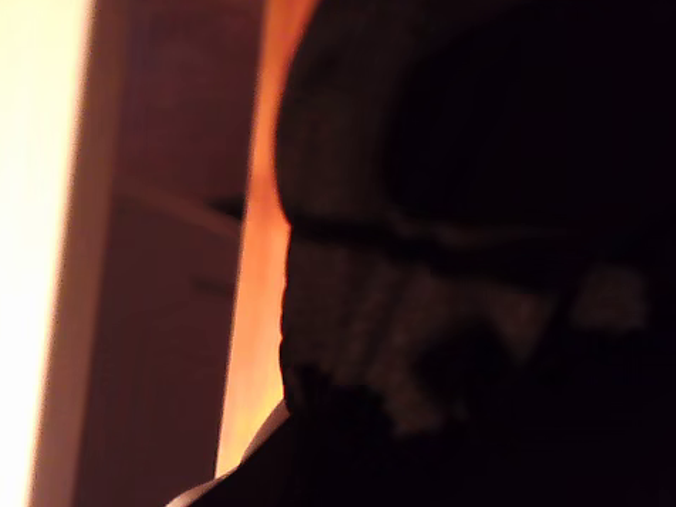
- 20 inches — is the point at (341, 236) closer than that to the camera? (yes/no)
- Yes
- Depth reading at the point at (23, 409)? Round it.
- Around 9 inches
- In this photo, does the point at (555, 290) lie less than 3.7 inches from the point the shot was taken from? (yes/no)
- No
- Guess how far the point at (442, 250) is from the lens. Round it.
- Around 7 inches
